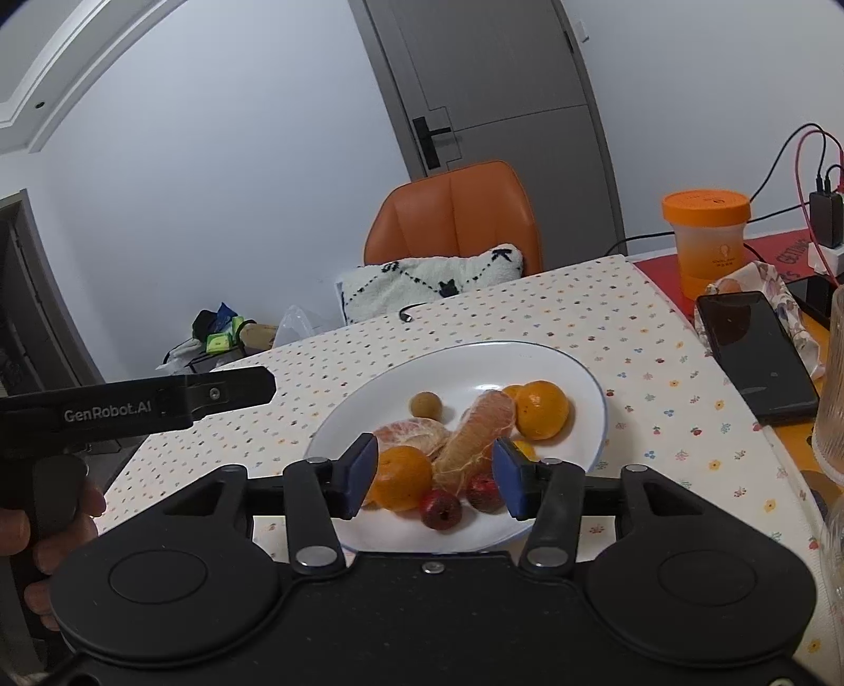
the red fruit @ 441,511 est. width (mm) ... 24
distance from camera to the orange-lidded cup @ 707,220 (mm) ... 291
